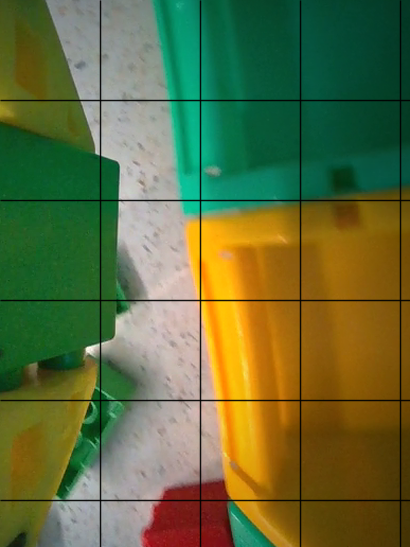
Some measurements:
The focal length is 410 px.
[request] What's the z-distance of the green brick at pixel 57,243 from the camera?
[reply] ~7.9 cm.
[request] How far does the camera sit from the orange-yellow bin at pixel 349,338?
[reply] ~18.5 cm.
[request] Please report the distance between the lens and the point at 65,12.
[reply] ~18.8 cm.
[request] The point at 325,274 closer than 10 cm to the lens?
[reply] No.
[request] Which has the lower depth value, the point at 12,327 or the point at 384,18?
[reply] The point at 12,327.
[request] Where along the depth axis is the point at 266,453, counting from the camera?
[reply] ~15.9 cm.
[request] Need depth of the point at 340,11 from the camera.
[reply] ~16.3 cm.
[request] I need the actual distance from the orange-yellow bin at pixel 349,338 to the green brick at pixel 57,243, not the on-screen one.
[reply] ~14.5 cm.
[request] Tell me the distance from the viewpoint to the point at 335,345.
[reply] ~18.7 cm.
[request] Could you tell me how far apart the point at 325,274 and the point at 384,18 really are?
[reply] ~10.9 cm.
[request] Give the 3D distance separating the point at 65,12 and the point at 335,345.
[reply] ~19.9 cm.
